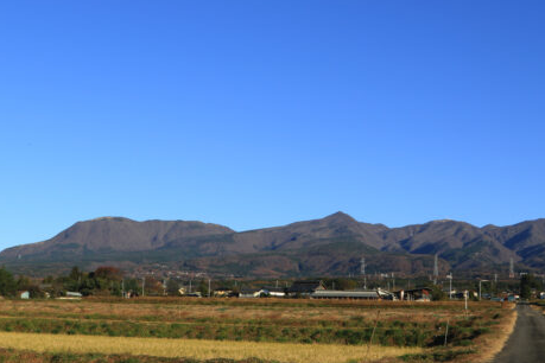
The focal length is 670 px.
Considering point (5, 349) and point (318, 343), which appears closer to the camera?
point (5, 349)

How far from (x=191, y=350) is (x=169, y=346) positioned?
2.89m

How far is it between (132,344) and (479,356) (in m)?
22.6

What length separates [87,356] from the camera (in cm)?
3213

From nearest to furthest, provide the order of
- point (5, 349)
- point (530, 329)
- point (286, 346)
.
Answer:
point (5, 349), point (286, 346), point (530, 329)

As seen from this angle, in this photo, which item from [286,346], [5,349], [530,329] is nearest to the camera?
[5,349]

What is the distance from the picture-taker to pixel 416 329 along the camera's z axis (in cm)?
6189

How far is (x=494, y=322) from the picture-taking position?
71.1 metres

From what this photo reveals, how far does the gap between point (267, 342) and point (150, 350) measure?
50.3 feet

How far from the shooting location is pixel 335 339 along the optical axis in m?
55.2

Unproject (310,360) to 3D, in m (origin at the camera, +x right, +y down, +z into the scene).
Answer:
(1.98, 9.19, 34.96)

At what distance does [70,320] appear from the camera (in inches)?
2796

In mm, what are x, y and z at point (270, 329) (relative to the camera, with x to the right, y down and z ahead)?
(-175, 13597, 62625)

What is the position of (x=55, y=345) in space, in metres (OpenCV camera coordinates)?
(-13.46, 10.21, 43.07)

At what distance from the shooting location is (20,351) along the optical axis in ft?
114

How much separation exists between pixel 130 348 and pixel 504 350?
73.1 ft

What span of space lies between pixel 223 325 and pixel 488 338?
2976cm

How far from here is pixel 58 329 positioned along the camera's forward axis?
208ft

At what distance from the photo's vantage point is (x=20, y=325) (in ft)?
217

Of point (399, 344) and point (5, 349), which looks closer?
point (5, 349)

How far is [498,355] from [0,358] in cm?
2513

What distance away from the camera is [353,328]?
212 feet

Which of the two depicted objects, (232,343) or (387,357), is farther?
(232,343)
